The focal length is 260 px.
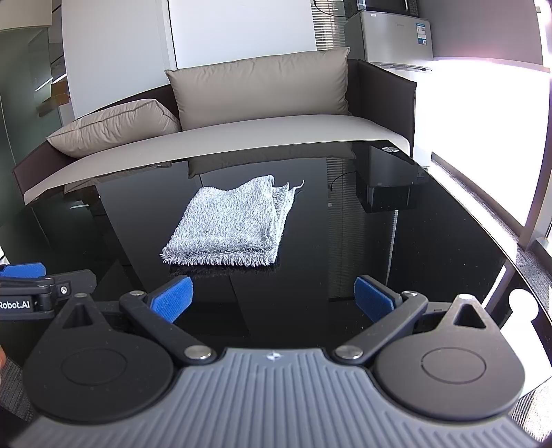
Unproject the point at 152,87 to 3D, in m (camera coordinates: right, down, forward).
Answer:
(-0.817, -0.895, 1.426)

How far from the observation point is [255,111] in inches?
47.64

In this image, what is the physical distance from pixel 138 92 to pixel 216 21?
0.72 m

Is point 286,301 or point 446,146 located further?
point 446,146

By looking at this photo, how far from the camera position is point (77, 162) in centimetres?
124.2

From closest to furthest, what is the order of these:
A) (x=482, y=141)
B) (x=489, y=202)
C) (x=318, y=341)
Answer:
(x=318, y=341) → (x=482, y=141) → (x=489, y=202)

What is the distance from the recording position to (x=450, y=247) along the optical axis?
253 mm

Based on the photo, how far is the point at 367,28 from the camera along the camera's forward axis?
3.269ft

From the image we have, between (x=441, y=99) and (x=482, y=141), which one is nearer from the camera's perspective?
(x=482, y=141)

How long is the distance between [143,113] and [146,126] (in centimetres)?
8.5

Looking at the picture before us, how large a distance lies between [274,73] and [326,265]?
1130 mm

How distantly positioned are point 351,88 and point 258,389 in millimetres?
1367

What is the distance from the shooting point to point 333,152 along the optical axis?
0.55m

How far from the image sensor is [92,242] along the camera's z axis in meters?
0.36

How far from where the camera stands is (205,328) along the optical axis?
0.21m

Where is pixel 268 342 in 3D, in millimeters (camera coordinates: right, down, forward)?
(-4, 104, 197)

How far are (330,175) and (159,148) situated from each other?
0.83 meters

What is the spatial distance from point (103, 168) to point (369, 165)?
1.03m

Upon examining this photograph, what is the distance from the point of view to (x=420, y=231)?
287mm

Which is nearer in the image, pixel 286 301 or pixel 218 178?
pixel 286 301

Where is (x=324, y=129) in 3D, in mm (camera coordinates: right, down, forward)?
(193, -334, 904)

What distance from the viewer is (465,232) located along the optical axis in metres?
0.27

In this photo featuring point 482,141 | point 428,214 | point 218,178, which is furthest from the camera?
point 482,141
